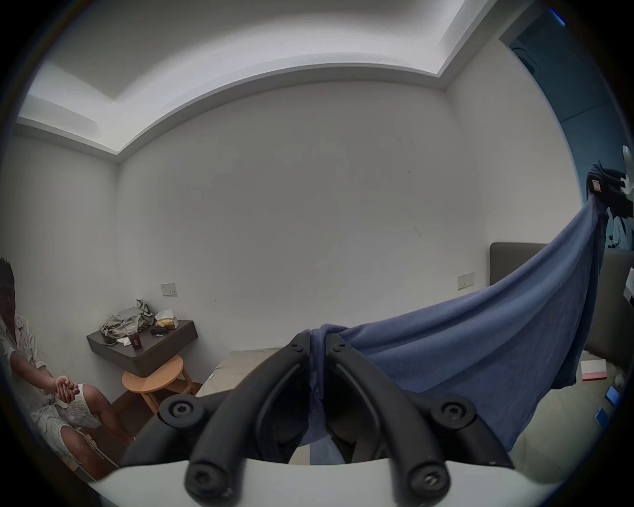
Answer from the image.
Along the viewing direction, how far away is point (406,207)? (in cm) 105.8 centimeters.
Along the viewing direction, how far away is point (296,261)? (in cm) 109.4 centimeters.
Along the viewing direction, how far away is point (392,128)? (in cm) 102.5 centimeters.
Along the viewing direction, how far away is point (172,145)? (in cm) 105.9 centimeters.
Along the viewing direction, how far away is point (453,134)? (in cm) 100.7 centimeters.
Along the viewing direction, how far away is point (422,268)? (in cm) 107.9 centimeters.
